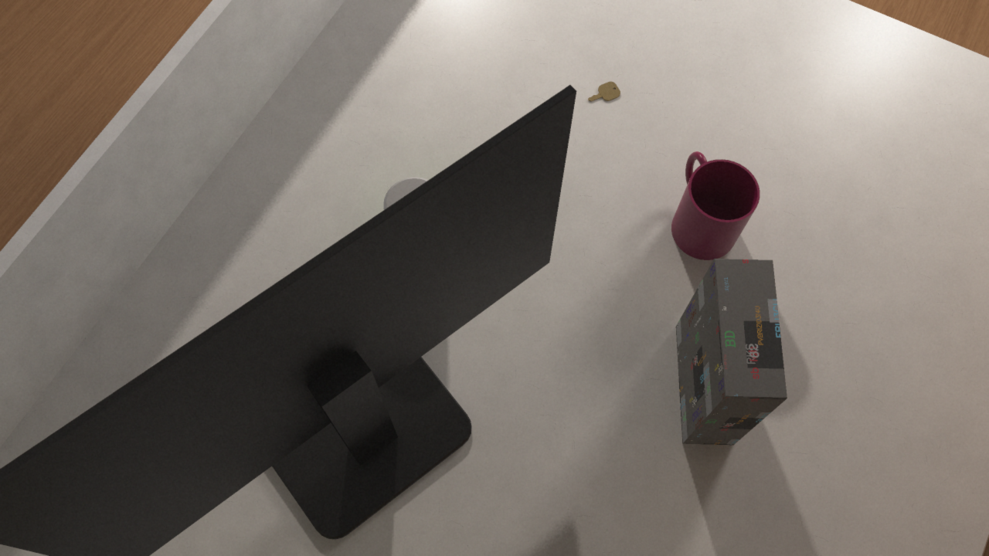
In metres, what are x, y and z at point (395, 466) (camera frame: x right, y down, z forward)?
(-0.117, 0.223, 1.067)

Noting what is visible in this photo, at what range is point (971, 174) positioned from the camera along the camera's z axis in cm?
123.9

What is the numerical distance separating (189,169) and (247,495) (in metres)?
0.43

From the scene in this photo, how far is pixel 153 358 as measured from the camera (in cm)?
112.7

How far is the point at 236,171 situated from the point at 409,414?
1.390 feet

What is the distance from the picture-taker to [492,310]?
3.791 feet

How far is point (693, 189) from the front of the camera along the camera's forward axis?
116.9cm

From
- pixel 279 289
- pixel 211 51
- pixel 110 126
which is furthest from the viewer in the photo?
pixel 211 51

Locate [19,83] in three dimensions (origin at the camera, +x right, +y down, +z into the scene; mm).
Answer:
(-1090, -446, 2071)

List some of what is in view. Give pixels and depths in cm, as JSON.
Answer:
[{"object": "box", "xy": [730, 353], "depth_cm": 91.2}, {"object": "mug", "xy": [717, 199], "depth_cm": 120.0}]

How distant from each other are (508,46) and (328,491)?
678 millimetres

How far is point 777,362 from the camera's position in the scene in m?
0.91

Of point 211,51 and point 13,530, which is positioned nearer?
point 13,530

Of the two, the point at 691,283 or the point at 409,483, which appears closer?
the point at 409,483

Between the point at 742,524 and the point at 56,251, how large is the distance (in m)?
0.84

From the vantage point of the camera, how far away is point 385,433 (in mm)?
1032

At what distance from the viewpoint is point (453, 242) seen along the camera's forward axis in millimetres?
797

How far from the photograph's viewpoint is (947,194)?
4.025 ft
